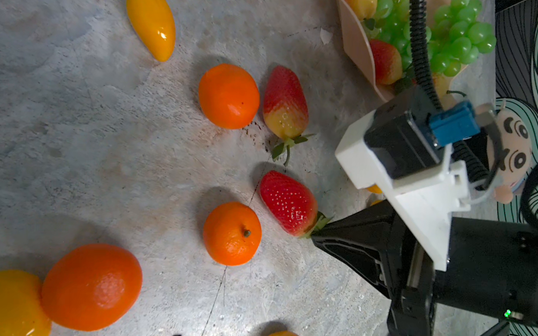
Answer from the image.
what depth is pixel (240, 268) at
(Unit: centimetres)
20.2 centimetres
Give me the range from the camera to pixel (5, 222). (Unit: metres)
0.138 metres
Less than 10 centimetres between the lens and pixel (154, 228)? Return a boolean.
false
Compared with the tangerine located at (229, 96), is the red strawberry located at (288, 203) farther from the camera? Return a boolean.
true
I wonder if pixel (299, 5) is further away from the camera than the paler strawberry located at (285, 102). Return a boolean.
true
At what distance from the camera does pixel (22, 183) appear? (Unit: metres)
0.143 metres
